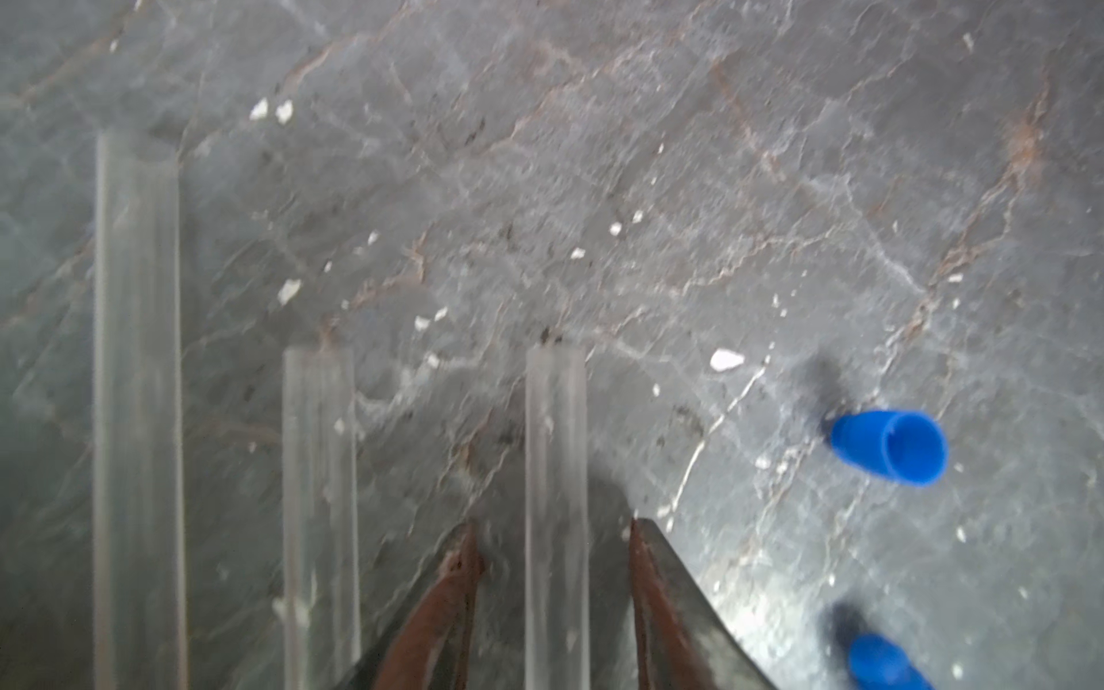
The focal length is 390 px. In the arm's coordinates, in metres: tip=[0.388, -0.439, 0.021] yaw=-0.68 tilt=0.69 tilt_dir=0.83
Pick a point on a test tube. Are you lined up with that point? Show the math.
Test tube: pixel (558, 600)
Spot straight below the gripper: (551, 544)
Offset right in the image ≈ 0.001 m
Offset up in the image ≈ -0.013 m
Image right, in the arm's axes = (cos(yaw), sin(yaw)) = (cos(-0.68), sin(-0.68)) = (0.778, -0.629)
Image up, in the arm's axes = (-sin(yaw), cos(yaw)) = (0.629, 0.778)
Move = offset right · image right + offset up · image up = 0.001 · (0.778, -0.629) + (-0.013) · (0.629, 0.778) = (-0.007, -0.011) m
Target = tip + move = (0.388, -0.439) + (-0.007, -0.011) = (0.381, -0.450) m
Distance to move = √((-0.007)² + (-0.011)²) = 0.013 m
Lined up (within 0.02 m)? 0.013 < 0.02, so yes
